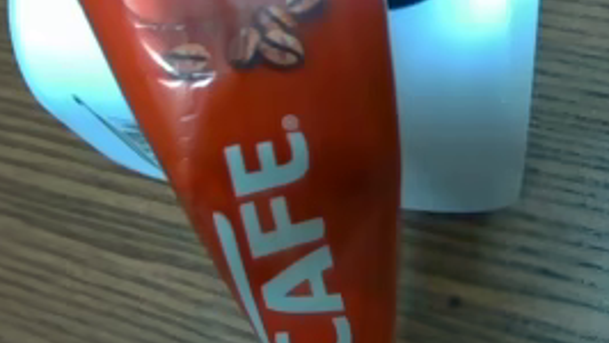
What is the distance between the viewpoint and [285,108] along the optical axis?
0.216 ft

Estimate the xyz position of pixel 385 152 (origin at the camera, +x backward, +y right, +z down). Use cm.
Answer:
(-7.1, 0.8, -0.2)

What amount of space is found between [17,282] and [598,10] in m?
0.151

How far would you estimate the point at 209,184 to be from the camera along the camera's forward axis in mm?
68

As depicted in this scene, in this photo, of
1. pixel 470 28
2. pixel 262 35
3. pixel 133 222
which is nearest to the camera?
pixel 262 35

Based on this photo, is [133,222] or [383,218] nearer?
[383,218]

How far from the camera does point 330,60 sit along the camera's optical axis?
0.065 meters

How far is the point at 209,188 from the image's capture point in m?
0.068

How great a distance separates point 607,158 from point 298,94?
0.361ft

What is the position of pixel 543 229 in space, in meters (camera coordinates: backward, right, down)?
(-0.155, 0.051, 0.012)

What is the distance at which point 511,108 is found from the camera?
110 mm

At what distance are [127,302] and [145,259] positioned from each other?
1.1 cm

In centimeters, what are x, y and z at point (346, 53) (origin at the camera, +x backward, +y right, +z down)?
(-6.5, 0.4, -1.0)

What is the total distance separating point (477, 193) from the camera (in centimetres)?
13.3

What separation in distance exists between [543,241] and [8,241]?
0.421 ft

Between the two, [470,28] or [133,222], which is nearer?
[470,28]

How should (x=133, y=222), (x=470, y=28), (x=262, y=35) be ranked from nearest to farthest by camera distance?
(x=262, y=35), (x=470, y=28), (x=133, y=222)

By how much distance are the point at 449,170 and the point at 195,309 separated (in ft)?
0.250

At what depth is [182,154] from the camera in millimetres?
67

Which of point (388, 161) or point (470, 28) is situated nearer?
point (388, 161)

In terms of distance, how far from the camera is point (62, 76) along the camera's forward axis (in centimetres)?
12.9

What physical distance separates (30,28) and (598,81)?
11.4 cm

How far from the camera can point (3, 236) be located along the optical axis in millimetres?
190
